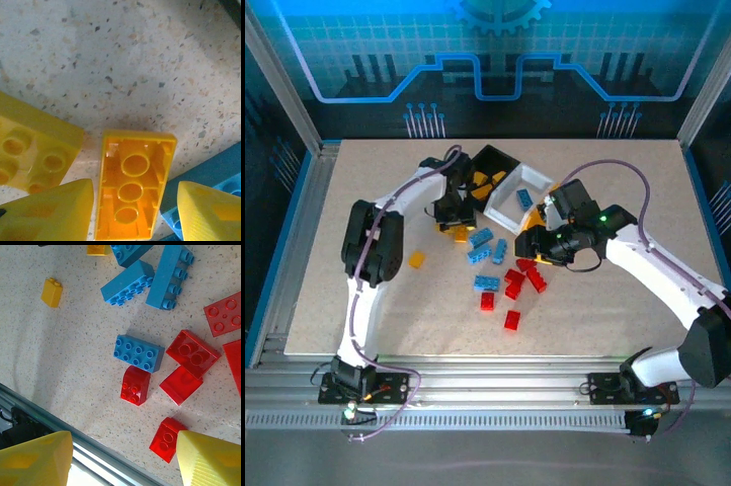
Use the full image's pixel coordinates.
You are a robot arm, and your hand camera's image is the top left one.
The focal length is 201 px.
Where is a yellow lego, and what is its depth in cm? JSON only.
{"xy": [17, 143], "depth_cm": 8.0}
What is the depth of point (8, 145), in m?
0.08
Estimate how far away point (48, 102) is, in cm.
9.4
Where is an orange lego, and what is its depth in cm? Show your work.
Position in the image: (132, 187)
Edges: (99, 183), (163, 189)
Span in the image = √((163 − 99)² + (189 − 183)²) = 64 px
Physical span ≈ 3.0 cm
Distance = focal length × physical span ÷ span in the image = 201 × 3.0 ÷ 64 = 9.4 cm
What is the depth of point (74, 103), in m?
0.10
